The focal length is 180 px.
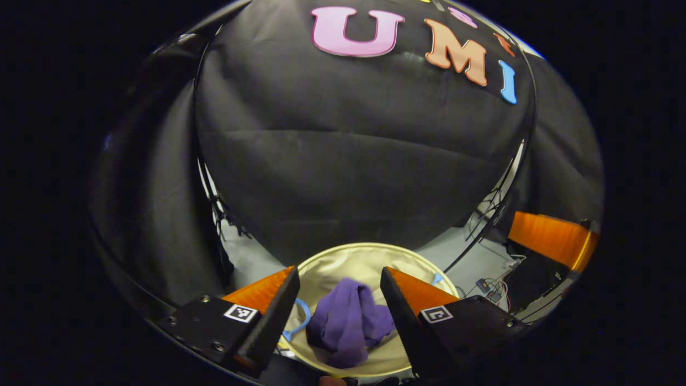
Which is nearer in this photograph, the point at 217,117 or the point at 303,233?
the point at 217,117

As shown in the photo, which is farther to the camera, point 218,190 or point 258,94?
point 218,190

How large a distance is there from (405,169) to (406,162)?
0.028 metres

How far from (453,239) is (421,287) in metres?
1.177

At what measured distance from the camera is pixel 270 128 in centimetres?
41.9

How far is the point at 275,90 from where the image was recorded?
14.14 inches

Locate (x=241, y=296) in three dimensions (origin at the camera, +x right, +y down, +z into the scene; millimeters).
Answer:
(-64, 74, 79)

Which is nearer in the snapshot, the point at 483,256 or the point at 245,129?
the point at 245,129

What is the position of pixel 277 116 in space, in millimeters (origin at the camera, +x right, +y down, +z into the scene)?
(-173, -230, 402)

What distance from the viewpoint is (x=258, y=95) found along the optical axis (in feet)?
1.168

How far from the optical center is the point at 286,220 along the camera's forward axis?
62.1 centimetres

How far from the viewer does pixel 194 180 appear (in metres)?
0.363

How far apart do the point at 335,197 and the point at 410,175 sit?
0.899 feet

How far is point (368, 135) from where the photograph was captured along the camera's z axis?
477 mm

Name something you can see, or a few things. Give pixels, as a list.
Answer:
- purple clothes (347, 321)
- laundry hamper (342, 257)

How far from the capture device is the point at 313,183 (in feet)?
1.786

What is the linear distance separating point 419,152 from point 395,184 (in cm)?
15.2

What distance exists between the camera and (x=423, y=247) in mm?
953
